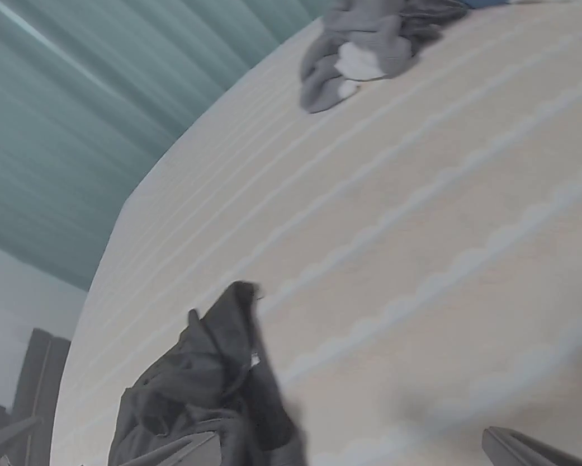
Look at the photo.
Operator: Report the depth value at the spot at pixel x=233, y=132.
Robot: 694 millimeters
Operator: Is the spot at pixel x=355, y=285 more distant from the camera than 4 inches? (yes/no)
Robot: yes
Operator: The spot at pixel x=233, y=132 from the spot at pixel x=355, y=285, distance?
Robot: 585 millimeters
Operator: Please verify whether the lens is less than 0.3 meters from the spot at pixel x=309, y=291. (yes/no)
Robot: yes
